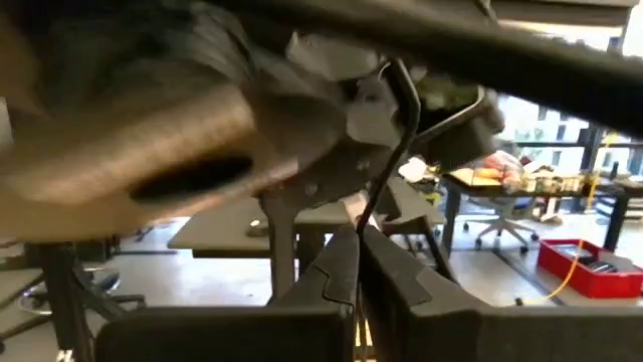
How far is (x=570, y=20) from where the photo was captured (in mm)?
3273

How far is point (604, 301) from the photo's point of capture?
2205 millimetres

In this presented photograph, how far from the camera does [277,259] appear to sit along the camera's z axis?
22.81 inches

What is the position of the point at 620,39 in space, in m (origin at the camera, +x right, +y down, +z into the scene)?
(3.074, -1.492, 3.384)

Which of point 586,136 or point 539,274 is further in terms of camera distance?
point 586,136

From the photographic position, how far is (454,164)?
0.161 m

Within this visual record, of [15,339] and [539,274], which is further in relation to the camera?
[539,274]

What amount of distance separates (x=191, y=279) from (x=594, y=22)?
449.5cm

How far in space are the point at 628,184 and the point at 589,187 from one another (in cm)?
34.1

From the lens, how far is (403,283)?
0.067 m

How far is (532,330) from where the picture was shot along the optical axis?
0.035 metres

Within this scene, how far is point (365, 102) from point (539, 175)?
2303mm

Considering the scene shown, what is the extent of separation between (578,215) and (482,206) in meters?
1.181

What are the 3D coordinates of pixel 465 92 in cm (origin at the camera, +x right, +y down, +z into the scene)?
(6.6, -4.3, 15.5)

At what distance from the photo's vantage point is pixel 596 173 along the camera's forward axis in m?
2.223

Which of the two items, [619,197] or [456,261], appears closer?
[619,197]

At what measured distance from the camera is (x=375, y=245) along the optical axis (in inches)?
3.45
